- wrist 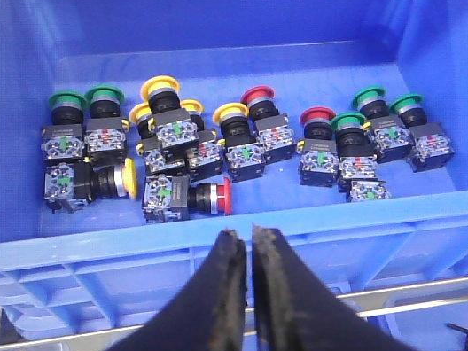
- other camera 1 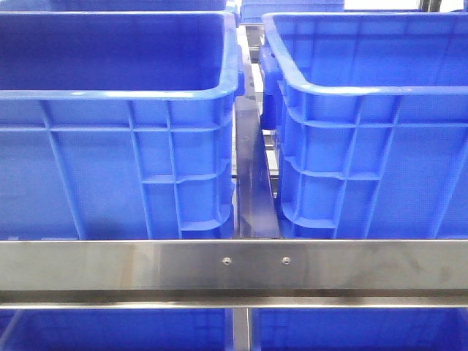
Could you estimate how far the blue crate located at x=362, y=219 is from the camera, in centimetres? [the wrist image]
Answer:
23.8
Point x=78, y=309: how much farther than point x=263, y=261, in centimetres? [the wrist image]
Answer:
21.7
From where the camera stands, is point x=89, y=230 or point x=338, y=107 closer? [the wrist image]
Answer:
point x=89, y=230
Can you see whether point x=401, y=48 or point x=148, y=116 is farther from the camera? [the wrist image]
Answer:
point x=401, y=48
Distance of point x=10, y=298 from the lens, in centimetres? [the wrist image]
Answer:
27.5
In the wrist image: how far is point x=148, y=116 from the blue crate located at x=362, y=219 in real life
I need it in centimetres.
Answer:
25.2
